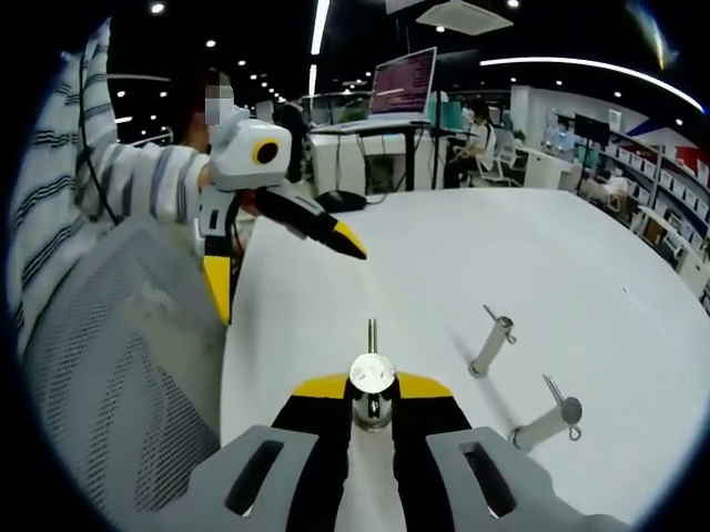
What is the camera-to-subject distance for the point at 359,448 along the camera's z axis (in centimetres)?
13.1

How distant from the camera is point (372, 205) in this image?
1.573ft

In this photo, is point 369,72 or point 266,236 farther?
point 369,72

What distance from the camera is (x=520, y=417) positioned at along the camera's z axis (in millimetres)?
132

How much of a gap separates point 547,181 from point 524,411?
3448mm

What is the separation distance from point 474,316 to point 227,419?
253 mm

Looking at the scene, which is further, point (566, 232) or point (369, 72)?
point (369, 72)

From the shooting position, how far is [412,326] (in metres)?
0.222

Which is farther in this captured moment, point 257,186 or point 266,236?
point 266,236

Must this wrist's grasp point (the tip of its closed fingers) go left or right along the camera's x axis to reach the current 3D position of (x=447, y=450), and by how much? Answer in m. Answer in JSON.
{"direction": "right", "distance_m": 0.018}

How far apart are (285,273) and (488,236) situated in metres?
0.328

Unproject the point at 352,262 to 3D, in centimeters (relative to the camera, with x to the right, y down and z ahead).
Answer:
(-1.9, -1.2, 31.5)

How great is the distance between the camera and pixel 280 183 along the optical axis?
22.3cm

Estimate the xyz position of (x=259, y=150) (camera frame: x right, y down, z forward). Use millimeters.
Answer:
(-93, -105, 170)

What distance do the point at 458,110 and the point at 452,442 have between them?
199.6 cm

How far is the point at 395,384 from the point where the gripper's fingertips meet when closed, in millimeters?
31

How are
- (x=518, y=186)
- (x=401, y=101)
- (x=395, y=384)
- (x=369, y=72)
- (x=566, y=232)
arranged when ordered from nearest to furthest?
1. (x=395, y=384)
2. (x=566, y=232)
3. (x=401, y=101)
4. (x=518, y=186)
5. (x=369, y=72)

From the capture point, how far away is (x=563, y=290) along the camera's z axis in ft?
0.797

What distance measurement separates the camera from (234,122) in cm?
15.6

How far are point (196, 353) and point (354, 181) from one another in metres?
1.935

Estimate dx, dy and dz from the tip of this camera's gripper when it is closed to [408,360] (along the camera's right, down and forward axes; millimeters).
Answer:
(32, 15, 65)

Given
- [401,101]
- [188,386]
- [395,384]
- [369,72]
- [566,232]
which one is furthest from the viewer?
[369,72]

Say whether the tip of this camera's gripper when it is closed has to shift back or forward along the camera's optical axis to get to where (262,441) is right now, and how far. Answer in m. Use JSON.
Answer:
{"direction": "back", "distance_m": 0.076}

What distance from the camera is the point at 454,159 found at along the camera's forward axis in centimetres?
203.5

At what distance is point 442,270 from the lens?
0.957 ft

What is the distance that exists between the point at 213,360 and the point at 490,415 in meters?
0.260

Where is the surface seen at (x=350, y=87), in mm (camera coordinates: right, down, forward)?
(-381, -4221, 4174)
